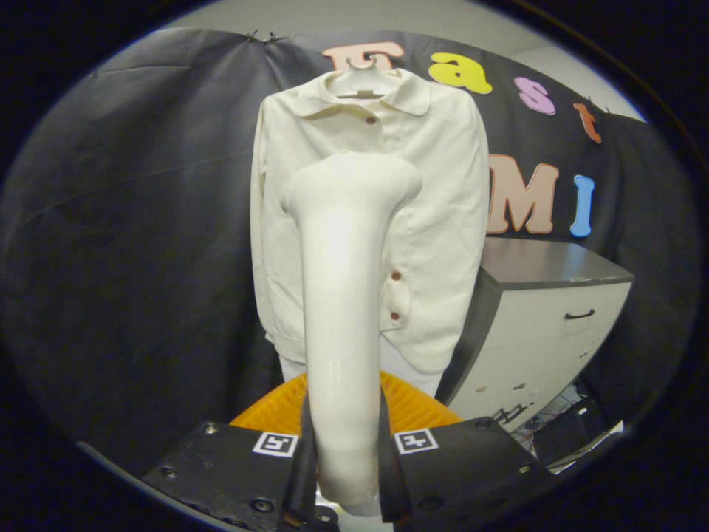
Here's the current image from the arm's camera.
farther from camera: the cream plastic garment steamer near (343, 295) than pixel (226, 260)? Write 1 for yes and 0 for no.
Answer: 0
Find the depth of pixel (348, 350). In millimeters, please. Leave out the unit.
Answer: 94
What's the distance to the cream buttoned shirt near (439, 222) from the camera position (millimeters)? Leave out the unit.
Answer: 342
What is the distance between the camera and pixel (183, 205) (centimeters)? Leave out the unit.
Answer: 41.4
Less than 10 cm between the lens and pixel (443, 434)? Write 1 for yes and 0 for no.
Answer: 1
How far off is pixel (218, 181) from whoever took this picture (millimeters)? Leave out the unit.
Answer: 475
